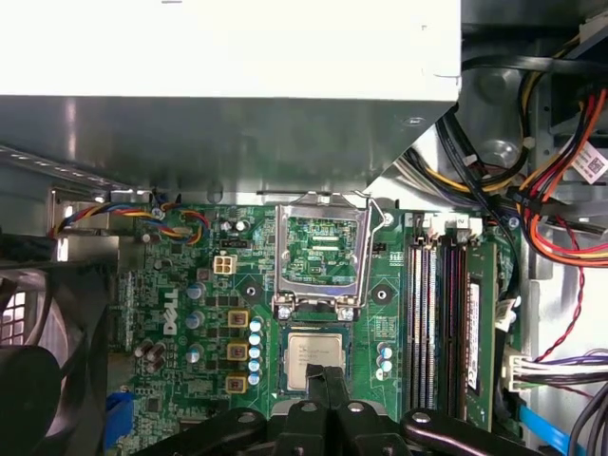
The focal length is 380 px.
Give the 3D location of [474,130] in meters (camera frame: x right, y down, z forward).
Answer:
(0.104, -0.063, 0.229)

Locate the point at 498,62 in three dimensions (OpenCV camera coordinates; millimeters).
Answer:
(84, -74, 161)

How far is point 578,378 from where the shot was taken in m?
0.170

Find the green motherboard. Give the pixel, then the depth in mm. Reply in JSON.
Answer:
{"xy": [180, 285], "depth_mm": 219}

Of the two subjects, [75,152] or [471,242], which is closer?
[75,152]

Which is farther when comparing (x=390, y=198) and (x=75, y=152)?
(x=390, y=198)

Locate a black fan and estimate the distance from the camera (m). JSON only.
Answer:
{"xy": [39, 361], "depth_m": 0.126}

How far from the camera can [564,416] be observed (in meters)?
0.230

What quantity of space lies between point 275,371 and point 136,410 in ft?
0.276

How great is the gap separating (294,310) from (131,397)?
0.108 meters

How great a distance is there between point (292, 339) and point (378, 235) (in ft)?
0.254

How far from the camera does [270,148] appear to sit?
120 millimetres

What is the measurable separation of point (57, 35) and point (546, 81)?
251 millimetres

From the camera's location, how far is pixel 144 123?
0.097 m

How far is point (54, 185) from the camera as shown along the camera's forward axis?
7.09 inches

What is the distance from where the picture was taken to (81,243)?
0.620 feet

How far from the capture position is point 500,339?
0.643 ft

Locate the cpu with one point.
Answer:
[313,358]

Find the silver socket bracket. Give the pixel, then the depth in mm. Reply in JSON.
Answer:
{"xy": [320, 249], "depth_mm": 218}

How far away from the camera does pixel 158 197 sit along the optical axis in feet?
0.678

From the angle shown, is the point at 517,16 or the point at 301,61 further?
the point at 517,16
